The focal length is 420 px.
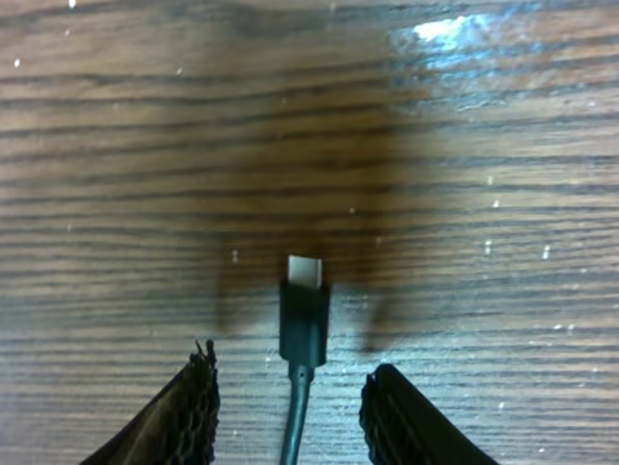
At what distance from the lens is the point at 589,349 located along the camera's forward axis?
10.2cm

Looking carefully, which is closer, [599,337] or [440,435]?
[440,435]

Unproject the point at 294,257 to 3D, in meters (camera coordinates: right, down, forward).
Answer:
(-0.004, 0.006, 0.101)

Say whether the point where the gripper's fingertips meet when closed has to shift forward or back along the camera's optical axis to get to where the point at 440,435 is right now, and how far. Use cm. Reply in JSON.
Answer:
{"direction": "back", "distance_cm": 3.2}

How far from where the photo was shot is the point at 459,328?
0.340ft

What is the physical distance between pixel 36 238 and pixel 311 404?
8.5cm

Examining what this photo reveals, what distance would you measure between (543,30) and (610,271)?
0.06 m

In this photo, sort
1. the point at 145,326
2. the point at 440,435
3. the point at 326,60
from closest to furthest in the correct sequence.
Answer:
1. the point at 440,435
2. the point at 326,60
3. the point at 145,326

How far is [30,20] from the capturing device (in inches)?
3.51

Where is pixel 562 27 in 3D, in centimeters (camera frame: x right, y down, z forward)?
(4.9, -4.0, 8.2)

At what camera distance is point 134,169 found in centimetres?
9.8

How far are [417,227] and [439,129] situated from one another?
0.02 metres

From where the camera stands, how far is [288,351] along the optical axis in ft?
0.34

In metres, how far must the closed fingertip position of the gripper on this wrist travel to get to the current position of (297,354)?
0.01

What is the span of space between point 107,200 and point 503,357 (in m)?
0.10

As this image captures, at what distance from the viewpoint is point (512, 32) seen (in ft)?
0.27

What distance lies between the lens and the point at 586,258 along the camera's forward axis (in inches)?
3.76

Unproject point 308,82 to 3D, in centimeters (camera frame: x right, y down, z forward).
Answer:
(0.0, -3.2, 8.9)

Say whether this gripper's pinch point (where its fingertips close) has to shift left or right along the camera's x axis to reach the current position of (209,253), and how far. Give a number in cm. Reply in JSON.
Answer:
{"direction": "left", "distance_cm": 2.3}

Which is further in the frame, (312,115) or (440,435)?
(312,115)

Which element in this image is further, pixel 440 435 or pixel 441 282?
pixel 441 282

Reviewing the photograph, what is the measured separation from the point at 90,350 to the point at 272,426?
0.181 ft

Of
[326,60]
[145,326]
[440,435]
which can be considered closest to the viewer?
[440,435]

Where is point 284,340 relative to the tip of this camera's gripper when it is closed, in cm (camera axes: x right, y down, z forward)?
(-0.4, -0.8, 0.9)

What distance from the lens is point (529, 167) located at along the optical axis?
0.09 meters

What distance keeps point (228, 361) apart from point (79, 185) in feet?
0.19

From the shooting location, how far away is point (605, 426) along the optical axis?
0.11 metres
